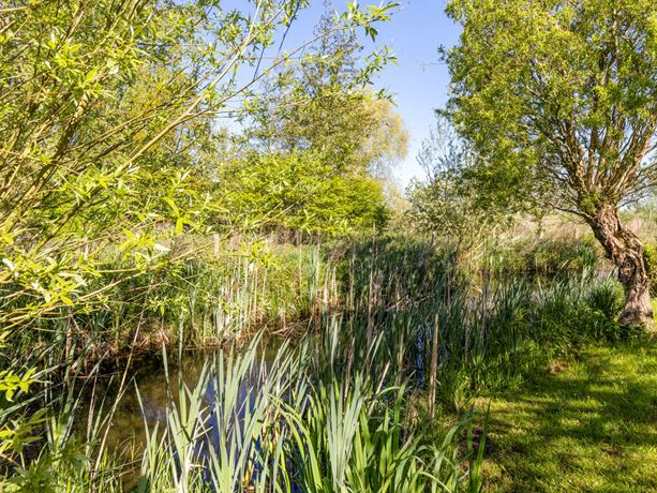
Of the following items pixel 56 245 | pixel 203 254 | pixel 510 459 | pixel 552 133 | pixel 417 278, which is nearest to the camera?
pixel 56 245

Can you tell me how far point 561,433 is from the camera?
4.09 m

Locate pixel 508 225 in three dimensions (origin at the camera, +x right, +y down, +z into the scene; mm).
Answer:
(6133, -710, 14106)

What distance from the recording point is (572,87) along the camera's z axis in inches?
246

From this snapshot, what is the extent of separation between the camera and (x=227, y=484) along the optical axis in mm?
2281

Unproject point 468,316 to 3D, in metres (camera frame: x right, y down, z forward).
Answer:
(1.79, 0.90, 5.30)

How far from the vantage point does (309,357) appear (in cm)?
363

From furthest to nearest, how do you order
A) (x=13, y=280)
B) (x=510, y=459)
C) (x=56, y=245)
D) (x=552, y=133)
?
1. (x=552, y=133)
2. (x=510, y=459)
3. (x=56, y=245)
4. (x=13, y=280)

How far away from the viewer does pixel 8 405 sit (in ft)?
11.7

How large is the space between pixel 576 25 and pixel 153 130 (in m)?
7.48

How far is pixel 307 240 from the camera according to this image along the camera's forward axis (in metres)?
15.7

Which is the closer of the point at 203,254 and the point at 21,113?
the point at 21,113

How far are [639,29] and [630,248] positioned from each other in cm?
348

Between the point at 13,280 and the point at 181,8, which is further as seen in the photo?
the point at 181,8

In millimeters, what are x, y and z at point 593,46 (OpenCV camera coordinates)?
(4013, -3028, 6252)

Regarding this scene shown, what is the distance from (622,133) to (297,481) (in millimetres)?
6334

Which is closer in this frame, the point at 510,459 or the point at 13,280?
the point at 13,280

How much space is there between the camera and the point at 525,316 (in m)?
6.52

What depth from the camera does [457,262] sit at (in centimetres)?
938

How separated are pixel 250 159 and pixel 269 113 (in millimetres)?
448

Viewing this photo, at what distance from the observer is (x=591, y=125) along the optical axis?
6.20m

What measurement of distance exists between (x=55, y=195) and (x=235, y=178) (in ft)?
5.69

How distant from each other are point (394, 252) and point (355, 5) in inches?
359
